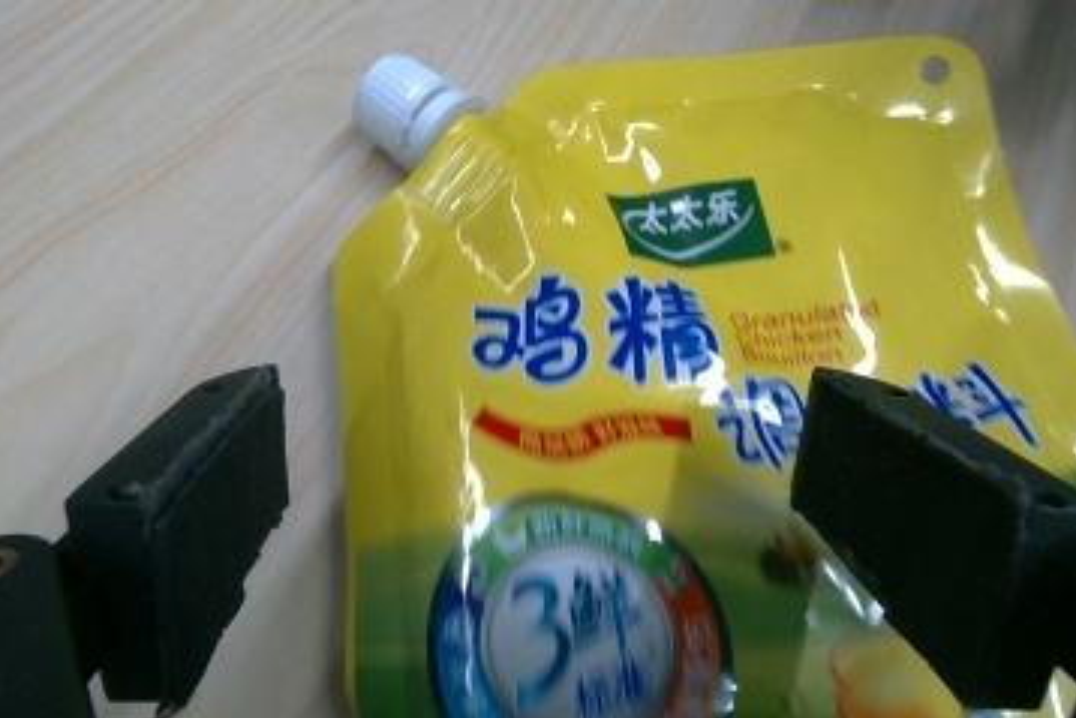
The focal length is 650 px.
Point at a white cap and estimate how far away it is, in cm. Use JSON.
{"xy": [410, 103], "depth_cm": 14.1}
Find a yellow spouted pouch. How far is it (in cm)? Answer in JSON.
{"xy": [683, 232], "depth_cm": 13.3}
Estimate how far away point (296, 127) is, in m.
0.16
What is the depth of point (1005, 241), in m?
0.14
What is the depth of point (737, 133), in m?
0.14
